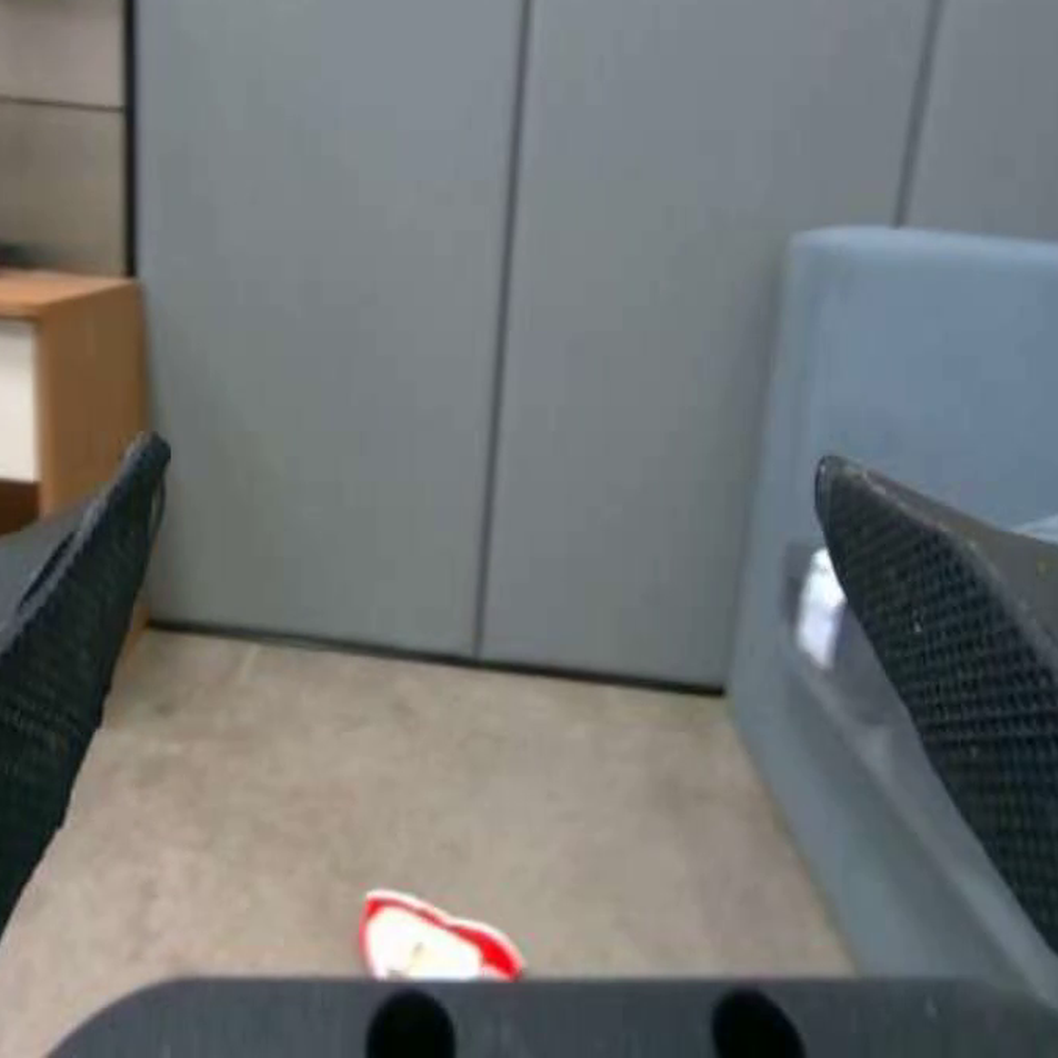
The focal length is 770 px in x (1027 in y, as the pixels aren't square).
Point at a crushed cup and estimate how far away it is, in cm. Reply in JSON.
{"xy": [436, 941], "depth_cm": 70.0}
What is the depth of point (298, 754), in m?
1.003
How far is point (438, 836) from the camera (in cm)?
89.1
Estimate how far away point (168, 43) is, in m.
1.091
